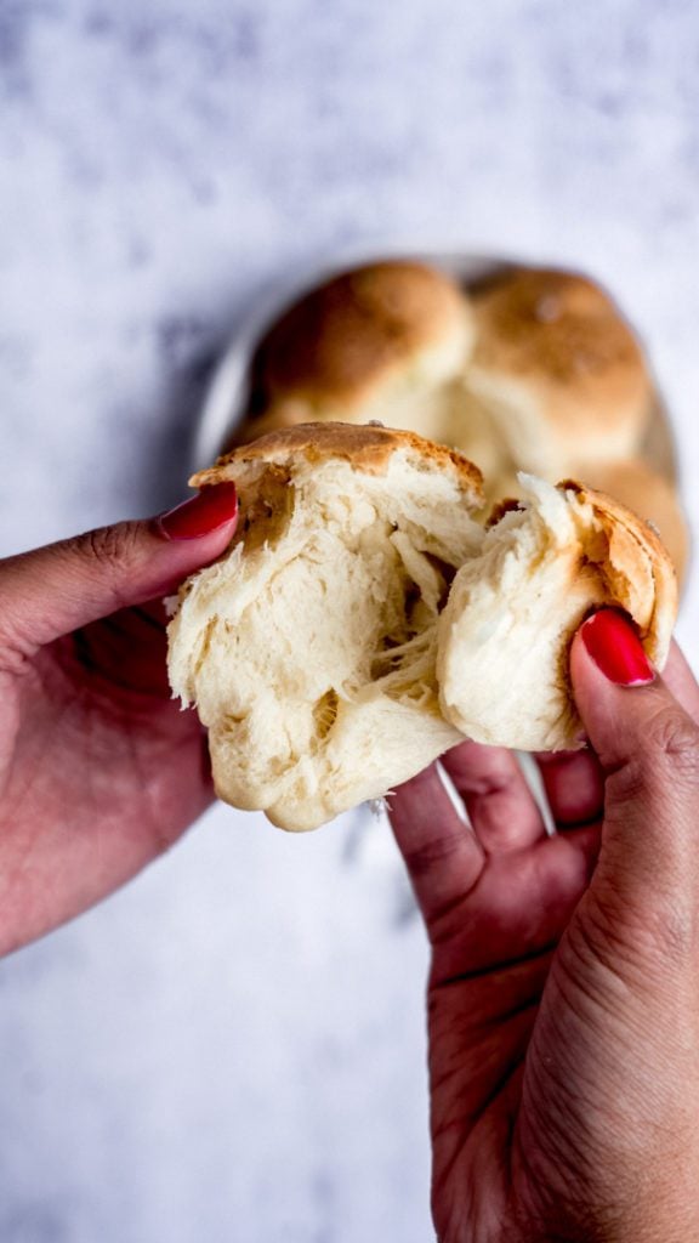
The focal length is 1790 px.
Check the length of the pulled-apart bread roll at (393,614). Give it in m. 0.110 meters
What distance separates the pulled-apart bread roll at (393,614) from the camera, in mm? 401 millimeters
